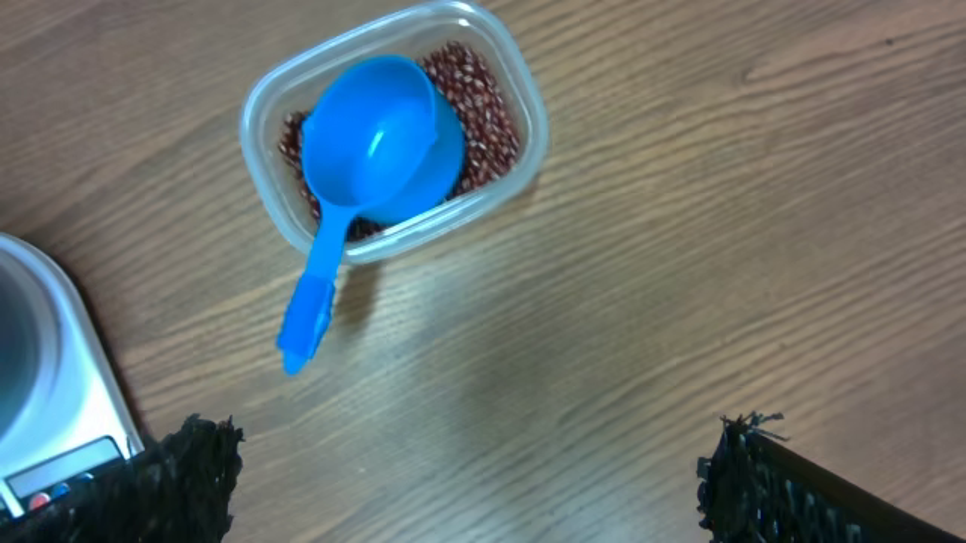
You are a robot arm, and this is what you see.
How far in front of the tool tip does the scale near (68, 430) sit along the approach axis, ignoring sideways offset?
about 15.6 cm
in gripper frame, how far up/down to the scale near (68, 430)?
down: 14.3 cm
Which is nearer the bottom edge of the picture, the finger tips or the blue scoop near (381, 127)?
the finger tips
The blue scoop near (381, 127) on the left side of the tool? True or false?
true
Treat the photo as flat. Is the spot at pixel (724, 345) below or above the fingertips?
above
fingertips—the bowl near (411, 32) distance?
about 24.8 cm
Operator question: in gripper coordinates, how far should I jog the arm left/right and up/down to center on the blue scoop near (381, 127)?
left: 5.8 cm, then up: 2.8 cm
